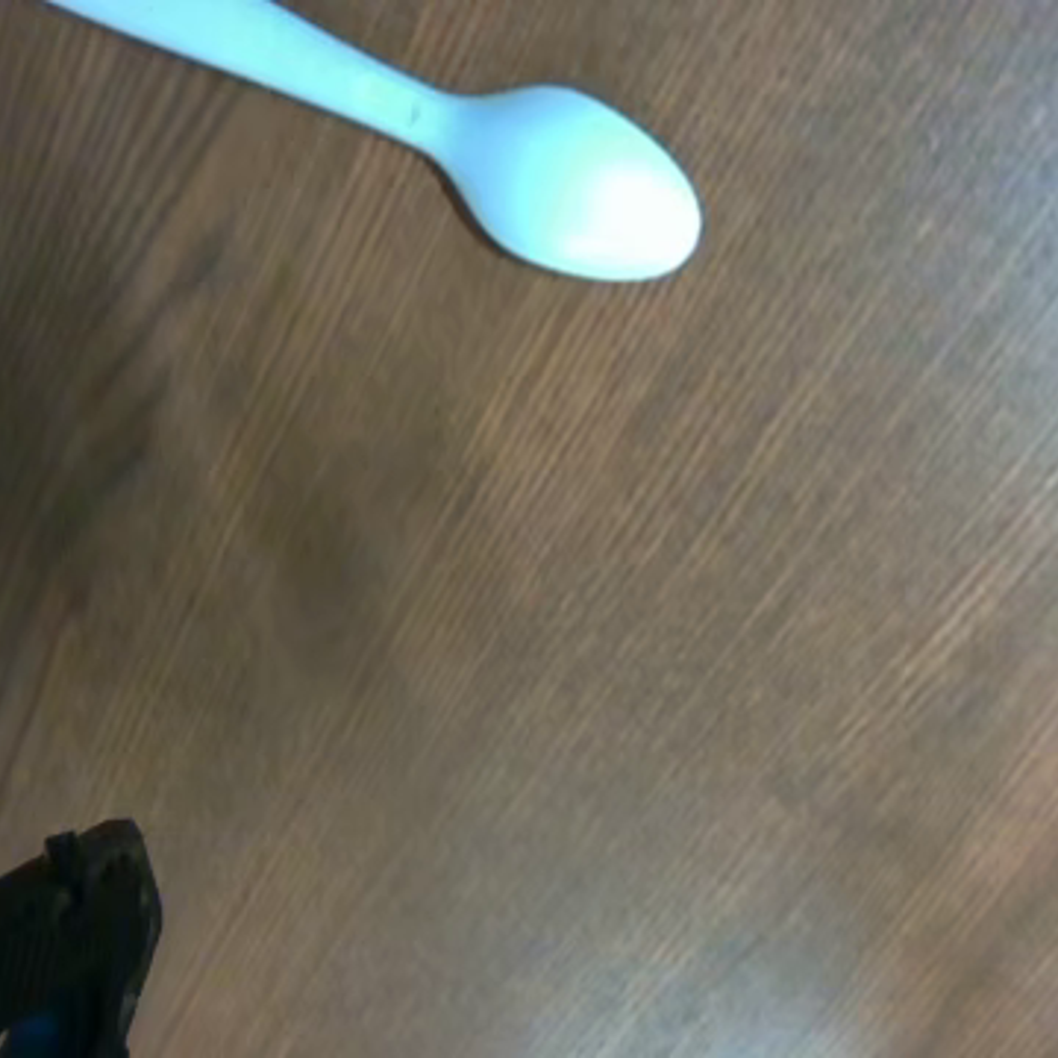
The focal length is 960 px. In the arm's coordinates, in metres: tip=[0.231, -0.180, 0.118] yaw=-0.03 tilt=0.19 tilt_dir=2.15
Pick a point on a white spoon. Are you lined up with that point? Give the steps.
White spoon: at (574, 186)
Going straight down, the gripper lands at: (680, 528)
Gap right in the image ~ -0.021 m
Gap up in the image ~ 0.073 m
Image right, in the arm's axes = (cos(yaw), sin(yaw)) = (cos(-0.03), sin(-0.03)) = (1.000, -0.030)
Image up, in the arm's axes = (-sin(yaw), cos(yaw)) = (0.030, 1.000)
Move = gap right * image right + gap up * image up = -0.021 * (1.000, -0.030) + 0.073 * (0.030, 1.000) = (-0.019, 0.074) m
New position = tip + move = (0.231, -0.180) + (-0.019, 0.074) = (0.212, -0.106) m
Length of the move = sqrt((-0.019)**2 + 0.074**2) = 0.076 m
Lined up (within 0.02 m)? 0.076 >= 0.02, so no
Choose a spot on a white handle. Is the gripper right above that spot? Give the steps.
White handle: at (274, 54)
Going straight down, the gripper lands at: (680, 528)
Gap right in the image ~ -0.084 m
Gap up in the image ~ 0.100 m
Image right, in the arm's axes = (cos(yaw), sin(yaw)) = (cos(-0.03), sin(-0.03)) = (1.000, -0.030)
Image up, in the arm's axes = (-sin(yaw), cos(yaw)) = (0.030, 1.000)
Move = gap right * image right + gap up * image up = -0.084 * (1.000, -0.030) + 0.100 * (0.030, 1.000) = (-0.081, 0.103) m
New position = tip + move = (0.231, -0.180) + (-0.081, 0.103) = (0.150, -0.077) m
Length of the move = sqrt((-0.081)**2 + 0.103**2) = 0.131 m
Lined up (within 0.02 m)? 0.131 >= 0.02, so no
